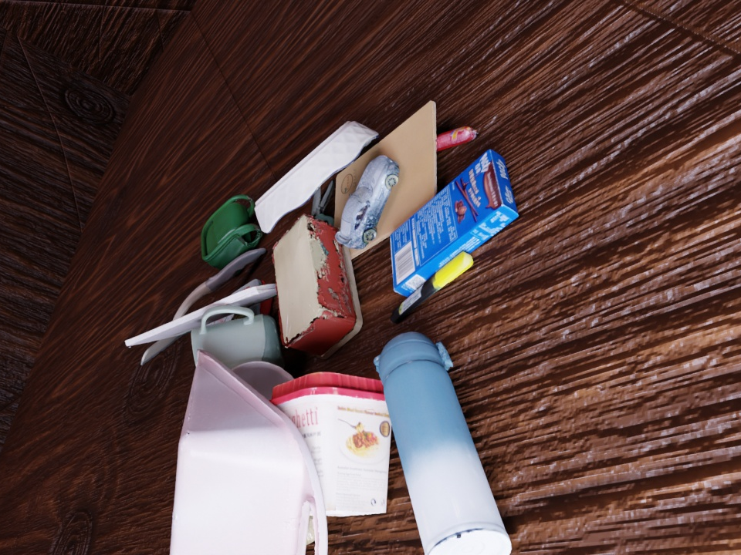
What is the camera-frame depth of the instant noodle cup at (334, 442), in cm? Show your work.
Opposite edges: (331, 372), (331, 516)
Actual span across the view ~ 14.0 cm
Apparent span = 516 - 372 = 144 px
Focal length ~ 710 px
Distance = focal length * actual span / apparent span = 710 * 14.0 / 144 = 69.0 cm
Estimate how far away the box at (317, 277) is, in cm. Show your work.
Opposite edges: (309, 215), (324, 357)
Actual span across the view ~ 17.8 cm
Apparent span = sqrt((324 - 309)**2 + (357 - 215)**2) = 143 px
Distance = focal length * actual span / apparent span = 710 * 17.8 / 143 = 88.4 cm
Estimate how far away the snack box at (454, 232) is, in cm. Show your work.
Opposite edges: (392, 276), (509, 180)
Actual span across the view ~ 15.9 cm
Apparent span = sqrt((509 - 392)**2 + (276 - 180)**2) = 151 px
Distance = focal length * actual span / apparent span = 710 * 15.9 / 151 = 74.8 cm
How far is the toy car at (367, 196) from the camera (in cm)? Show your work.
Opposite edges: (386, 156), (348, 247)
Actual span across the view ~ 12.2 cm
Apparent span = sqrt((386 - 348)**2 + (247 - 156)**2) = 99 px
Distance = focal length * actual span / apparent span = 710 * 12.2 / 99 = 87.5 cm
